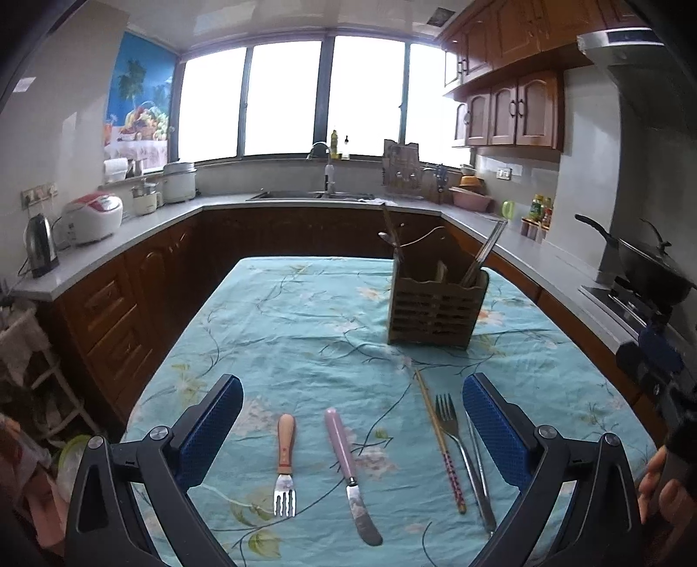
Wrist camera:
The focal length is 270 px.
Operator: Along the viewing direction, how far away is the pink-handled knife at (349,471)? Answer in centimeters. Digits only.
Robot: 23.2
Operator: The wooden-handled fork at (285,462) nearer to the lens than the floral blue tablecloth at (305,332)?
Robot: yes
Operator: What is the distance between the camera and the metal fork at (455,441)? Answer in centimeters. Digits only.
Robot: 26.9
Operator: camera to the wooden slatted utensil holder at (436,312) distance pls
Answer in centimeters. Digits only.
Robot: 40.4
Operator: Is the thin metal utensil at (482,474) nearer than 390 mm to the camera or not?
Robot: yes
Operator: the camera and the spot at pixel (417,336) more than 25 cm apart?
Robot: yes
